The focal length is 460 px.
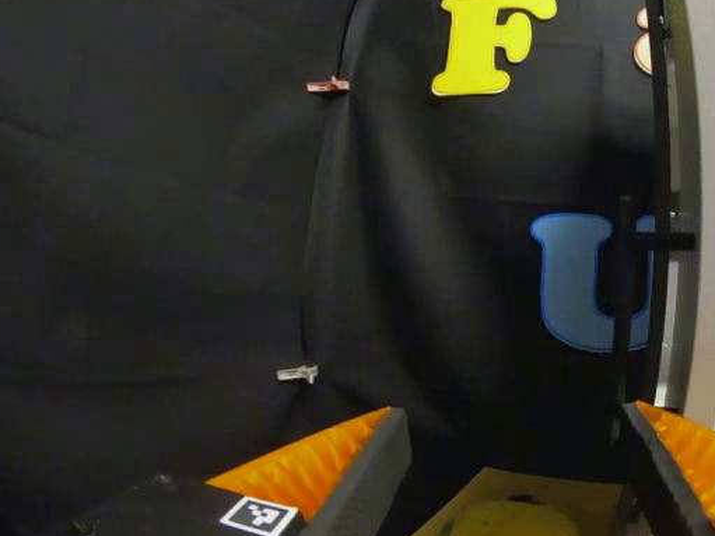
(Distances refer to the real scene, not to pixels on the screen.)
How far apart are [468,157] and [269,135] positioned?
42.1 centimetres

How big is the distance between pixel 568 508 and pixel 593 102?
0.95m

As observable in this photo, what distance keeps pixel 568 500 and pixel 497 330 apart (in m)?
0.45

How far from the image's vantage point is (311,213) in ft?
3.20

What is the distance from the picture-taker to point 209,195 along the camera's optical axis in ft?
2.49

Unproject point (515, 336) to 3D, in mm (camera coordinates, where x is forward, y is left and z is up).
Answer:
(897, -324, -172)

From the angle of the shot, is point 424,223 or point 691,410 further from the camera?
point 424,223

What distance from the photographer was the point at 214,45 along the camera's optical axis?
0.70 metres

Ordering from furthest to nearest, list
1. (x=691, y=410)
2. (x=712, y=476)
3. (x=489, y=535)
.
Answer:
(x=489, y=535) > (x=691, y=410) > (x=712, y=476)

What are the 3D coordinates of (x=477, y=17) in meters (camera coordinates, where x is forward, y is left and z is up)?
(0.859, -0.241, 0.656)

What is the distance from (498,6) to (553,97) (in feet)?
1.00

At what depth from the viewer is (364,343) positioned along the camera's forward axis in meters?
1.01

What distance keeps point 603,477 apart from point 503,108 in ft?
3.24

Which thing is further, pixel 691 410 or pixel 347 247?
pixel 347 247

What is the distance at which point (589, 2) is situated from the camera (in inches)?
28.68

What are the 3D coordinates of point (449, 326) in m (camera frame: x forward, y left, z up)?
(0.950, -0.194, -0.146)

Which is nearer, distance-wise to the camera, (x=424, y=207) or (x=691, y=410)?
(x=691, y=410)

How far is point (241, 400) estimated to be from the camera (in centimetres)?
83.6

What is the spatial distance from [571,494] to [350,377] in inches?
21.97

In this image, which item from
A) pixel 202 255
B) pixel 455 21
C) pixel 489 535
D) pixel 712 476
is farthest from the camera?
pixel 455 21

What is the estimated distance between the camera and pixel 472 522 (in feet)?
1.89

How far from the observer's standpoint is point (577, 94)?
773 millimetres

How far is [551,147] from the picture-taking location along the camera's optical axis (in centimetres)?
81.5
